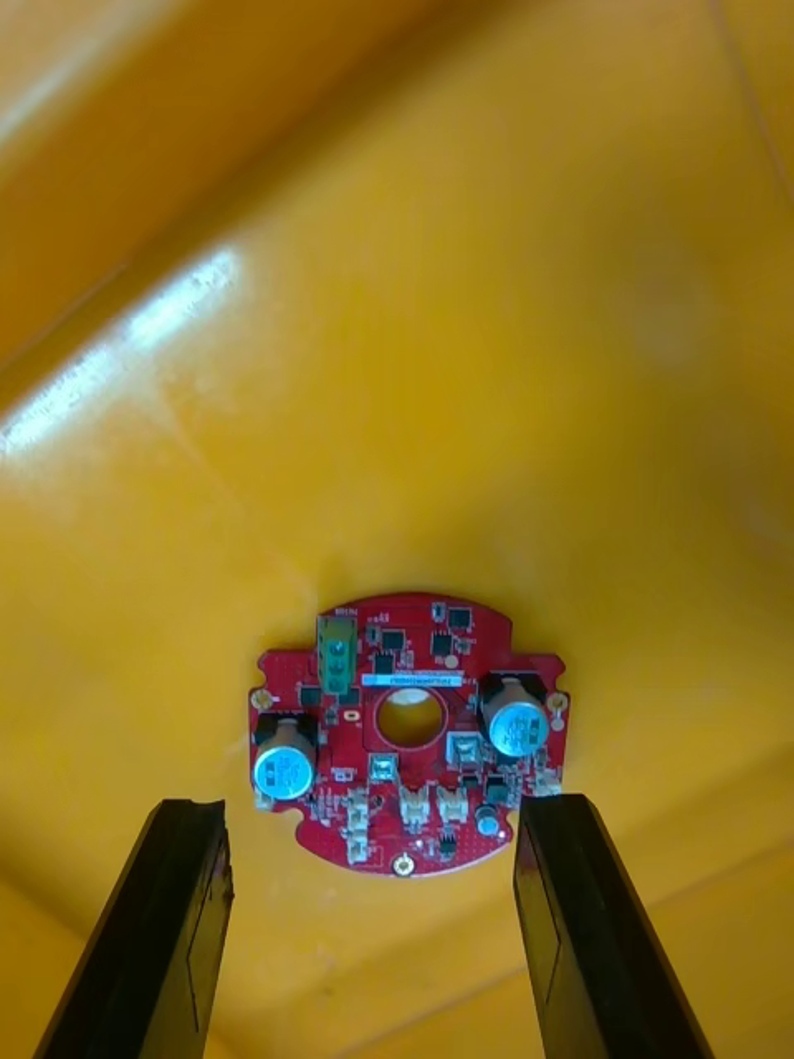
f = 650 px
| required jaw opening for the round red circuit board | 9.1cm |
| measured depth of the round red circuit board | 18.9cm |
